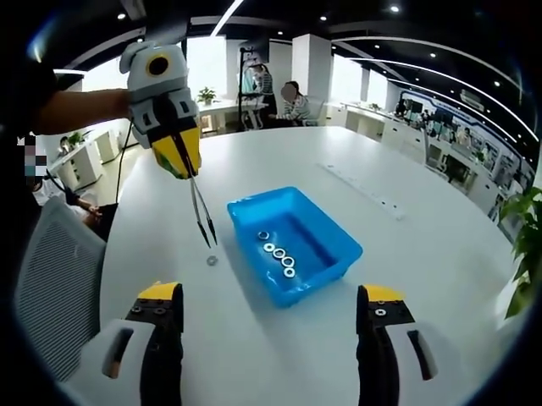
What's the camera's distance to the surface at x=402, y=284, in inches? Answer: Roughly 7.9 inches from the viewpoint.
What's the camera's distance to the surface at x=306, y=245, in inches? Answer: Roughly 10.5 inches from the viewpoint.
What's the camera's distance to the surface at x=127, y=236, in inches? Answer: Roughly 10.2 inches from the viewpoint.
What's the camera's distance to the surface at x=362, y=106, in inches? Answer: Roughly 164.8 inches from the viewpoint.
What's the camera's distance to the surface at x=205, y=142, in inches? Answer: Roughly 27.0 inches from the viewpoint.
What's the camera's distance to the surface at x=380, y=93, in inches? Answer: Roughly 171.3 inches from the viewpoint.
